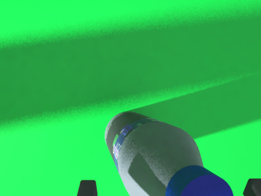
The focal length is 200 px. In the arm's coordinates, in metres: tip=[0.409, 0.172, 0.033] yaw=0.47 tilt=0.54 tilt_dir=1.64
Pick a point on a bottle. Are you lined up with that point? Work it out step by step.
Bottle: pixel (159, 159)
Going straight down, the gripper lands at: (145, 159)
Error right in the image: about -0.004 m
Error up in the image: about 0.013 m
Image right, in the arm's axes = (cos(yaw), sin(yaw)) = (cos(0.47), sin(0.47)) = (0.892, 0.453)
Image up, in the arm's axes = (-sin(yaw), cos(yaw)) = (-0.453, 0.892)
Move = error right * image right + error up * image up = -0.004 * (0.892, 0.453) + 0.013 * (-0.453, 0.892) = (-0.009, 0.010) m
Goal = tip + move = (0.409, 0.172) + (-0.009, 0.010) = (0.400, 0.182) m
Length of the move = sqrt((-0.009)^2 + 0.010^2) = 0.013 m
Lined up (within 0.02 m)? 0.013 < 0.02, so yes
